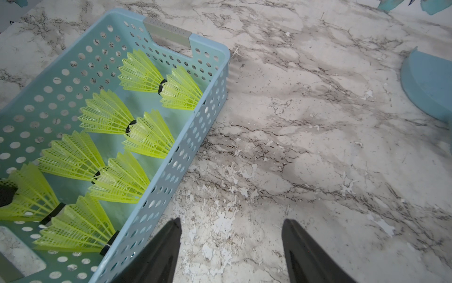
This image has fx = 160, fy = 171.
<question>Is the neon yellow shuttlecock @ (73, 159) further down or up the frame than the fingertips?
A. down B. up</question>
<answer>B.</answer>
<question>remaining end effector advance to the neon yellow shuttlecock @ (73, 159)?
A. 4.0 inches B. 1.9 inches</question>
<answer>A.</answer>
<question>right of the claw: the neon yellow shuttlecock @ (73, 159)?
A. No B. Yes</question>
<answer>A.</answer>
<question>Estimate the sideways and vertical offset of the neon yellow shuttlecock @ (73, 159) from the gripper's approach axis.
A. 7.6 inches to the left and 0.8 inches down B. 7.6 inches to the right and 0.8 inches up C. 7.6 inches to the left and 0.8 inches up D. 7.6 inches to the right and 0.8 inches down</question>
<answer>A.</answer>
